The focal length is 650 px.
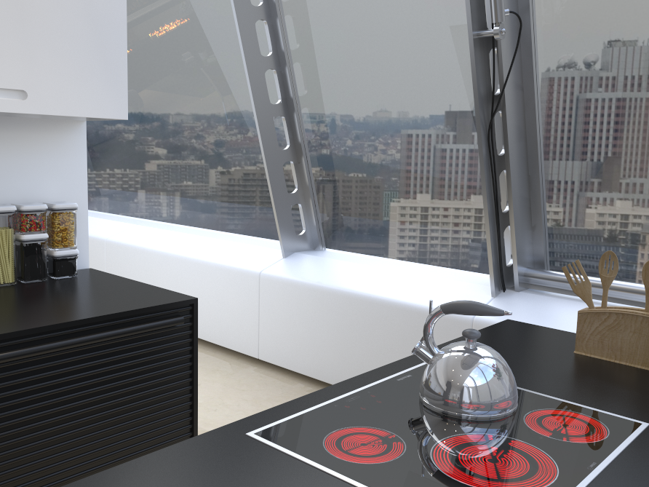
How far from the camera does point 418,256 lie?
3919 millimetres

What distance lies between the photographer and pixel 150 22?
4.83 meters

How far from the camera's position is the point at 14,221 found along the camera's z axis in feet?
8.53

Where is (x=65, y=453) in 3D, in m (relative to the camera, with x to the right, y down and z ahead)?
(-0.84, 0.68, 2.11)

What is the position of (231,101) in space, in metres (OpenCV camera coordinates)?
(-0.66, -1.00, 4.54)

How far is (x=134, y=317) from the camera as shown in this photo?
7.35 feet

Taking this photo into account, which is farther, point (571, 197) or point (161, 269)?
point (161, 269)

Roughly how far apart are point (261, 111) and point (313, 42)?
20.7 inches

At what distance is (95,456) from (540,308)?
2060mm

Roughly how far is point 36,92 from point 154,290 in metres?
0.85

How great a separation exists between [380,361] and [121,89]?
1.94 m

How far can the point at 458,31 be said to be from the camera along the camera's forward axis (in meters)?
3.20

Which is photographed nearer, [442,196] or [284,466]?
[284,466]

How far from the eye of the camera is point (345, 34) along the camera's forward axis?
3.67 m

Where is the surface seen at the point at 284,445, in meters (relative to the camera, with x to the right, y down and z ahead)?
(-0.08, 0.38, 1.23)

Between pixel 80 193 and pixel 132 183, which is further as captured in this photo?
pixel 132 183

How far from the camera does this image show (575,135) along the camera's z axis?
3003 mm

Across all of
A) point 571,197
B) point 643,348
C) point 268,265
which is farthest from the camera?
point 268,265

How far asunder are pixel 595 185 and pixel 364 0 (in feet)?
5.14

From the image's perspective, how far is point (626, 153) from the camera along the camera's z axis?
9.45 ft

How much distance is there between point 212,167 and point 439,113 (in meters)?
2.14

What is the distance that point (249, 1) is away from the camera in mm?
3822

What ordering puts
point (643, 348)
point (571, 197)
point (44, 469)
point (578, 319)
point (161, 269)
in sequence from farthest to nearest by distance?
1. point (161, 269)
2. point (571, 197)
3. point (44, 469)
4. point (578, 319)
5. point (643, 348)
